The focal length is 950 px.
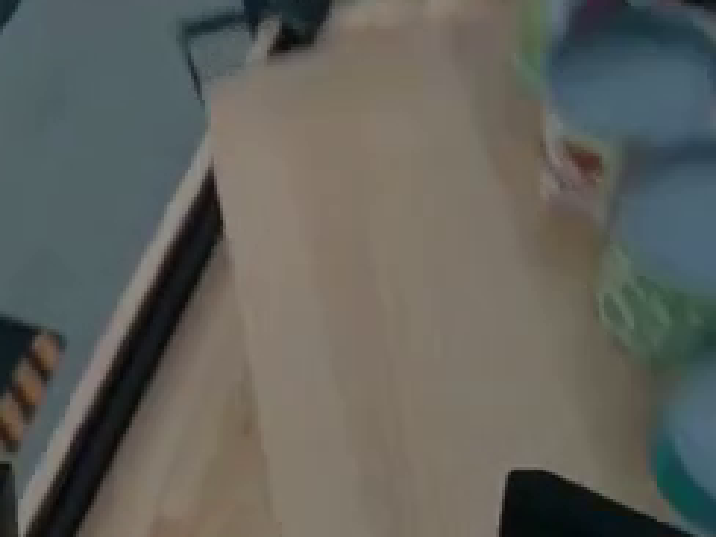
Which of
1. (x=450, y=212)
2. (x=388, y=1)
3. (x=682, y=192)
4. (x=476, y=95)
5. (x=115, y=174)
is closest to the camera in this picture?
(x=682, y=192)

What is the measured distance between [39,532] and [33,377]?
1073 mm

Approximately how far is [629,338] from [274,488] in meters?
0.140

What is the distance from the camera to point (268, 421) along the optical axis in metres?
0.368

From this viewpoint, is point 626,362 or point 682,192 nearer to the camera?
point 682,192

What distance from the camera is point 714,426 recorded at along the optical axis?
327 mm

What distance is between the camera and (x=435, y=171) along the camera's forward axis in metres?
0.423

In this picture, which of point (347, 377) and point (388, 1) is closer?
point (347, 377)

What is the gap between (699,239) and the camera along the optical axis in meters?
0.333

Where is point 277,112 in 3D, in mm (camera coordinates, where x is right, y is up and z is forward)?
(-39, 71, 447)

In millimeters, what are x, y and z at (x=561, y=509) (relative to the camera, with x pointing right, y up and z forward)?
(20, -24, 98)

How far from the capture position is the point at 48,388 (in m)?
1.486

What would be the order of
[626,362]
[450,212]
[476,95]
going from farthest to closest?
[476,95], [450,212], [626,362]

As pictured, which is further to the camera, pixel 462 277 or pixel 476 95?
pixel 476 95

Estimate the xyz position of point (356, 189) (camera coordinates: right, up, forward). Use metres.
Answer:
(-0.002, 0.033, 0.421)

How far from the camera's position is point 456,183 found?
0.418 metres

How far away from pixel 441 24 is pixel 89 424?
27.7cm

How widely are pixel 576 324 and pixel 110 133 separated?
1.521 metres

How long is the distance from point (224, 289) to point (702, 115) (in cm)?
29.9

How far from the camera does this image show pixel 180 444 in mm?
520

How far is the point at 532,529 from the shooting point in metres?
0.103

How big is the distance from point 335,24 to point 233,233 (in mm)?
283

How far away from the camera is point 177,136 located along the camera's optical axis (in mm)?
1751
